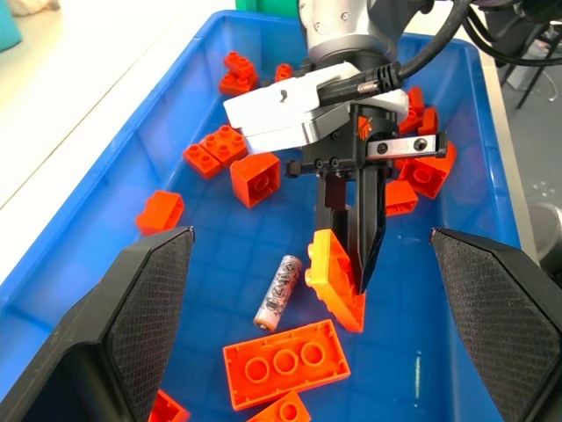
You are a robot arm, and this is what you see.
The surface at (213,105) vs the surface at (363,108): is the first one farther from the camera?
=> yes
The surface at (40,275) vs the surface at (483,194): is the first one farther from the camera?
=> no
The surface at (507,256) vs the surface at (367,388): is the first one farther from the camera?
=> no
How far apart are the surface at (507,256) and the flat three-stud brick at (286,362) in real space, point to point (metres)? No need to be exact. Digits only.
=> 0.12
